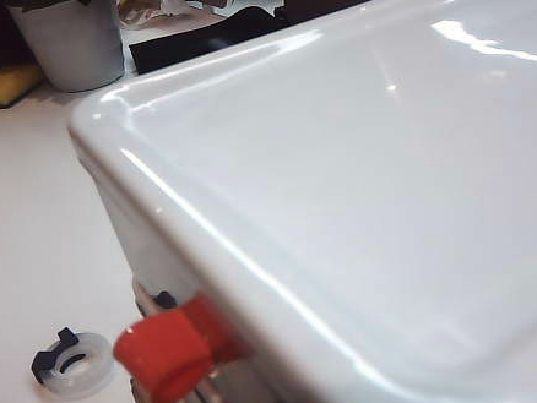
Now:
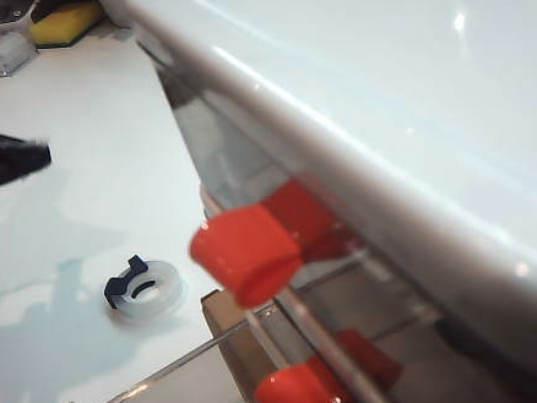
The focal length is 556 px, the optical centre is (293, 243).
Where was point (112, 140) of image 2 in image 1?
[47, 205]
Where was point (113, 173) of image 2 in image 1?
[46, 239]
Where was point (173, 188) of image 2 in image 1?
[109, 255]
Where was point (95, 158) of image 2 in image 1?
[28, 223]
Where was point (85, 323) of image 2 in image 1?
[8, 400]
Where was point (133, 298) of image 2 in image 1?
[61, 372]
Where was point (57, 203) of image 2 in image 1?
out of view
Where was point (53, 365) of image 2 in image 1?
out of view
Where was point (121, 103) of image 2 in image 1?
[59, 167]
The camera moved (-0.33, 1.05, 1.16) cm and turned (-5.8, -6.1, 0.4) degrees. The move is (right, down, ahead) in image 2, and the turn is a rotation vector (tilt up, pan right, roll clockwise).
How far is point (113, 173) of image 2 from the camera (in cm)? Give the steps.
In image 1: (46, 239)
Lens distortion: small
With the camera's turn undone = (46, 239) rotated by (5.8, 6.1, -0.4) degrees = (113, 185)
Shift in y = 185 - 173 = 12 px
Pixels from centre = 185 - 243 = -58 px
Depth = (focal length * move down - pixels from centre * move ahead) / shift = (556 * 1.05 - (-58) * 1.16) / 12 = (583.8 - (-67.28)) / 12 = 651.08 / 12 = 54.3 cm
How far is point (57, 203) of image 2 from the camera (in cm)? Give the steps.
In image 1: out of view, so can't triangulate
Depth by eye: about 52.2 cm
